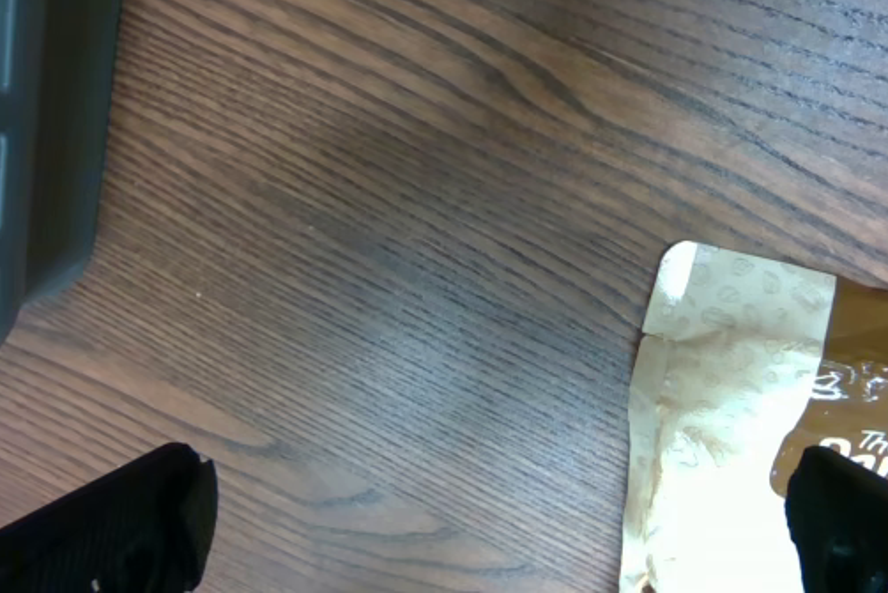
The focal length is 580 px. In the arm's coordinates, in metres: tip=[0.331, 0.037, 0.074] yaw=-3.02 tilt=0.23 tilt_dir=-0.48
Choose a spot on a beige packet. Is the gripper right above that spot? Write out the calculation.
Beige packet: at (795, 360)
Going straight down, the gripper lands at: (532, 305)
Gap right in the picture ≈ 0.069 m
Gap up in the picture ≈ -0.004 m
Picture right, in the arm's axes = (cos(yaw), sin(yaw)) = (cos(-3.02), sin(-3.02)) = (-0.993, -0.121)
Picture up, in the arm's axes = (-sin(yaw), cos(yaw)) = (0.121, -0.993)
Move = gap right · picture right + gap up · picture up = 0.069 · (-0.993, -0.121) + (-0.004) · (0.121, -0.993) = (-0.069, -0.004) m
New position = tip + move = (0.331, 0.037) + (-0.069, -0.004) = (0.262, 0.033) m
Length of the move = √((-0.069)² + (-0.004)²) = 0.069 m
Lined up (within 0.02 m)? 0.069 ≥ 0.02, so no
